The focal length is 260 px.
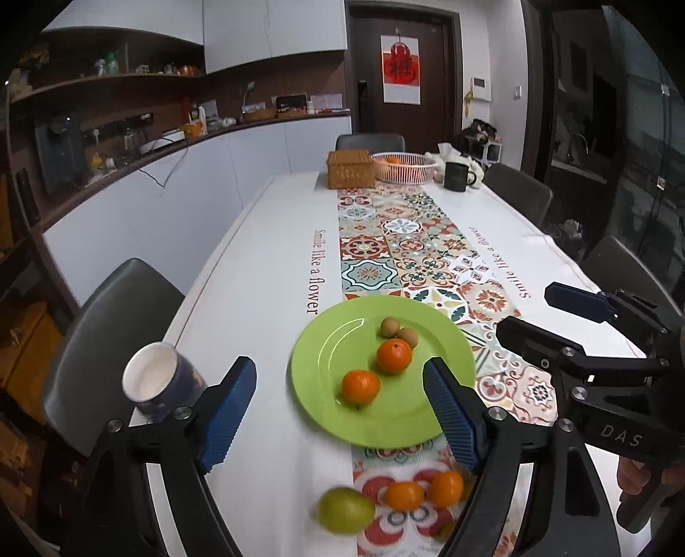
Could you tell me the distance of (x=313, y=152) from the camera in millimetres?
1690

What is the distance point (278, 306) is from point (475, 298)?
318 millimetres

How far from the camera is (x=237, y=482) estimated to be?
0.657 feet

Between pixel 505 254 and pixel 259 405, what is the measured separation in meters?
0.546

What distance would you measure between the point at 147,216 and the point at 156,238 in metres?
0.105

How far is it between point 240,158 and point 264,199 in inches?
46.96

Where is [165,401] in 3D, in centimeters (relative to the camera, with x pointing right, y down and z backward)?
(-16.7, 10.5, -19.6)

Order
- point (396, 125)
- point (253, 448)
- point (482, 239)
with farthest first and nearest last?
point (396, 125) → point (482, 239) → point (253, 448)

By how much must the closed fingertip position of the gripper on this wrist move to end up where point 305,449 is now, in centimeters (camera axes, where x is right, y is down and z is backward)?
(-3.5, 12.7, -10.3)

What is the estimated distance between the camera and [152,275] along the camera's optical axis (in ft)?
1.349

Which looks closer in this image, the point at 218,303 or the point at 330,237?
the point at 218,303

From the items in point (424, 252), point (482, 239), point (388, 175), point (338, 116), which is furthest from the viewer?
point (338, 116)

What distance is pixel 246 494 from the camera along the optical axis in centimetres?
19.1

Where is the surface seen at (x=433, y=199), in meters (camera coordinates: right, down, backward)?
(0.291, -0.285, -0.742)

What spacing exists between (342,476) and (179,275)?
1.174 meters

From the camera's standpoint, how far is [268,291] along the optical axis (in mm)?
433

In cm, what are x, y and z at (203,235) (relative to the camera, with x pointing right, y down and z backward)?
(-75.6, -31.2, -129.8)

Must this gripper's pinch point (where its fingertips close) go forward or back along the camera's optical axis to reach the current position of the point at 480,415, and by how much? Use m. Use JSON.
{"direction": "back", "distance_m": 0.058}

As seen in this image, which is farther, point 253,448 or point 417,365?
point 417,365

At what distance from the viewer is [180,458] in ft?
0.179

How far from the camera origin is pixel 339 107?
1658mm

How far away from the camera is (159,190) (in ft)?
2.897

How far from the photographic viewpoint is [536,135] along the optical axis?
1.193m

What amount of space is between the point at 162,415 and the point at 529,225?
89.3 cm

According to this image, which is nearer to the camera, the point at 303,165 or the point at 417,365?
the point at 417,365

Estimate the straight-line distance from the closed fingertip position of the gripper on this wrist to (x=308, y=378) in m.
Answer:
0.167

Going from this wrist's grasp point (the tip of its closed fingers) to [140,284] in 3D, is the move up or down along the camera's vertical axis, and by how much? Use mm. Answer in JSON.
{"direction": "up", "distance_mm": 48}
